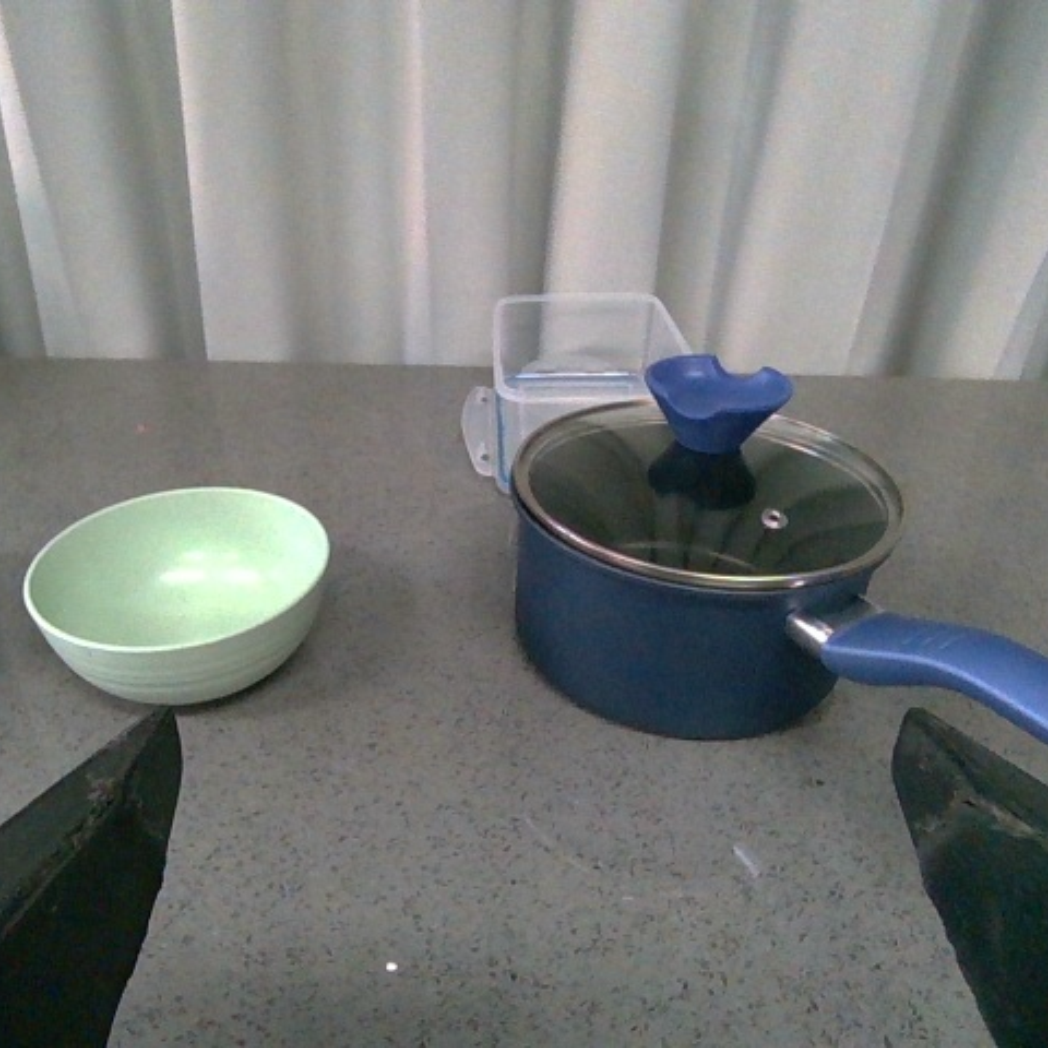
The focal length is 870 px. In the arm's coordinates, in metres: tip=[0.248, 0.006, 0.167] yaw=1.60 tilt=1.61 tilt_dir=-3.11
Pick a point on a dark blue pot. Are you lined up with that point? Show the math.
Dark blue pot: at (667, 642)
Going straight down, the gripper lands: below the image
Gap right in the image ~ 0.074 m
Gap up in the image ~ 0.207 m
Image right, in the arm's axes = (cos(yaw), sin(yaw)) = (cos(1.60), sin(1.60)) = (-0.029, 1.000)
Image up, in the arm's axes = (-sin(yaw), cos(yaw)) = (-1.000, -0.029)
Move = gap right * image right + gap up * image up = 0.074 * (-0.029, 1.000) + 0.207 * (-1.000, -0.029) = (-0.209, 0.068) m
Target = tip + move = (0.248, 0.006) + (-0.209, 0.068) = (0.039, 0.074) m
Distance to move = sqrt((-0.209)**2 + 0.068**2) = 0.220 m
Lined up (within 0.02 m)? 0.220 >= 0.02, so no
